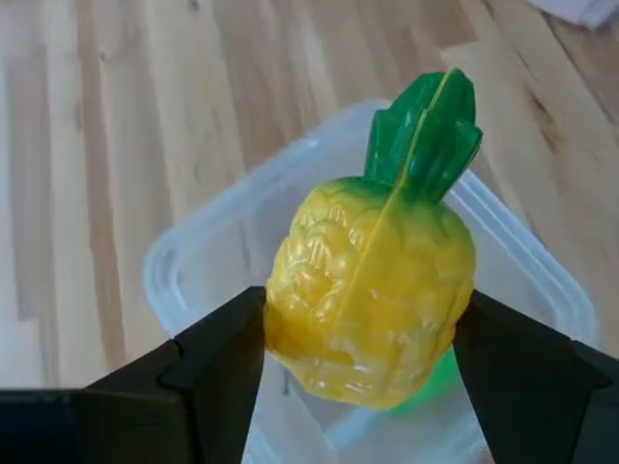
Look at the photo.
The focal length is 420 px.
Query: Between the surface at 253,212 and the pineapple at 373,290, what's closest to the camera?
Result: The pineapple at 373,290.
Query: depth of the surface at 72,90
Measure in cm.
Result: 34.9 cm.
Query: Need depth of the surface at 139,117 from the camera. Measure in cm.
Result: 33.3 cm.
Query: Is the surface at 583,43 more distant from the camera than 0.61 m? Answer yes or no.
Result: No.
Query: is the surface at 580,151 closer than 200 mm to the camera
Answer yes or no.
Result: No.
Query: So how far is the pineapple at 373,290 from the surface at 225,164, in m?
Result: 0.246 m.
